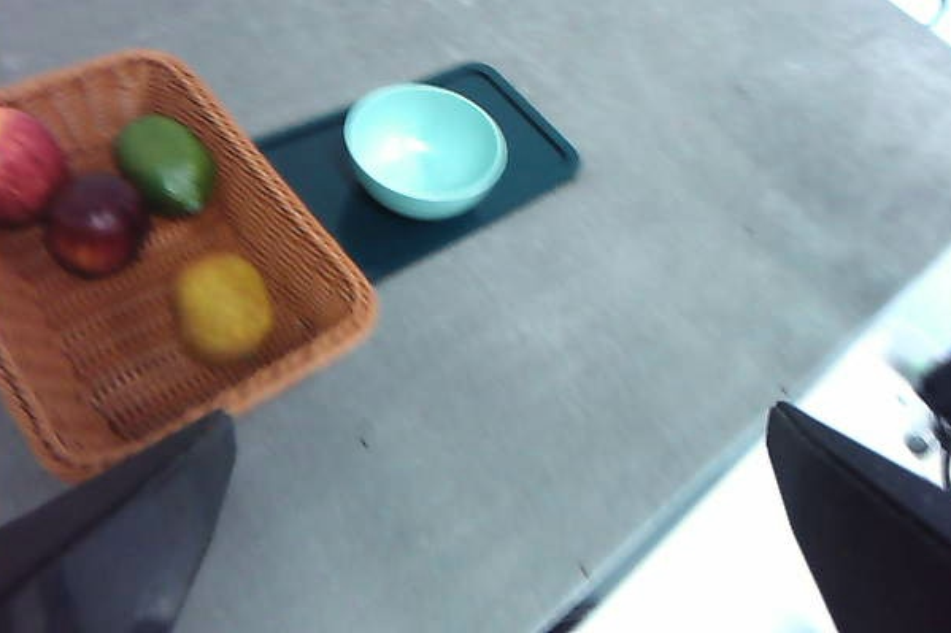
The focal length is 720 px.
fingertip approach offset of the basket seen at (96, 375): 0.282 m.
gripper advance to level with the green fruit seen at (162, 157): 0.367 m.
the basket seen at (96, 375) left/right of gripper: Left.
sideways offset of the green fruit seen at (162, 157) from fingertips: 0.228 m to the left.
